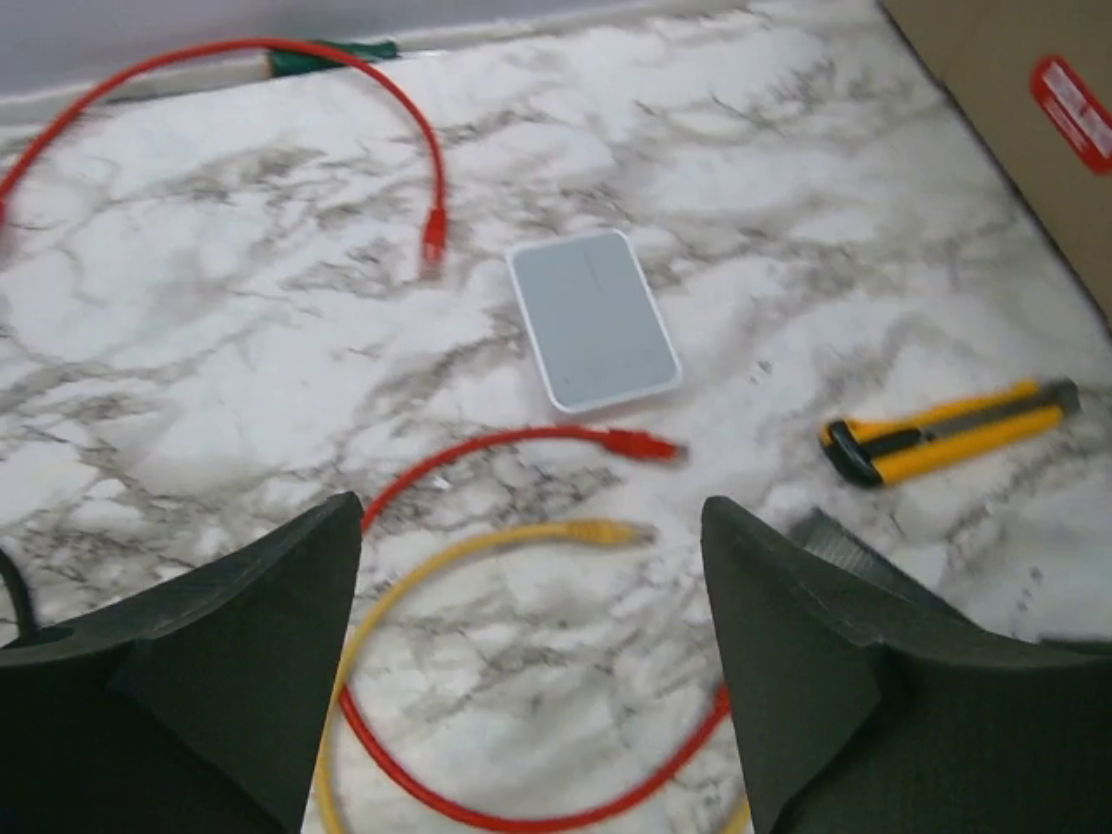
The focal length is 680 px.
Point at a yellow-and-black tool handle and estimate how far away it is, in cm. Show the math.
Position in the image: (874, 456)
Edges: (946, 403), (958, 460)
Span in pixels = √((958 - 946)² + (460 - 403)²) = 58 px
Physical span ≈ 3.1 cm
Depth = focal length · physical span / span in pixels = 680 · 3.1 / 58 = 36.3 cm
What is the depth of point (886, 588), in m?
0.303
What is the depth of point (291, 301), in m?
0.380
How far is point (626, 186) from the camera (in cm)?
42.2
